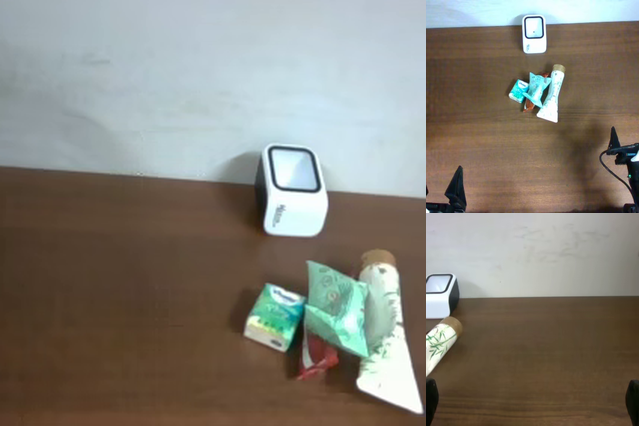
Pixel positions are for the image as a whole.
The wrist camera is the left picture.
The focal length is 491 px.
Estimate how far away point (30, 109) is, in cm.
69.6
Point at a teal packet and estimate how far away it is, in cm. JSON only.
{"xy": [338, 309], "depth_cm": 52.4}
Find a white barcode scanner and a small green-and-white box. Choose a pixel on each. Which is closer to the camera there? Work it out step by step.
White barcode scanner: pixel (294, 187), depth ~ 69.6 cm
Small green-and-white box: pixel (274, 315), depth ~ 54.7 cm
Comparison: 54.7 < 69.6
Closer to the camera: small green-and-white box
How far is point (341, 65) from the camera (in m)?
0.70
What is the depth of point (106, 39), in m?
0.65
